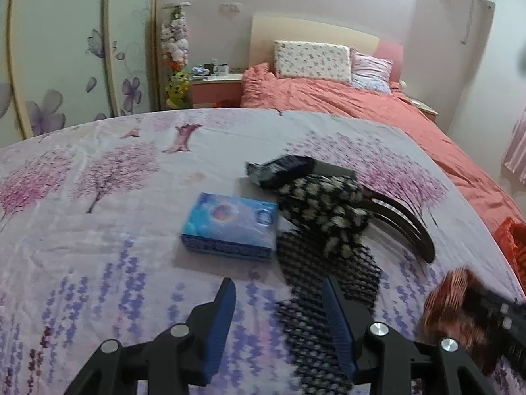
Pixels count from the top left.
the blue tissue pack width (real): 0.071 metres
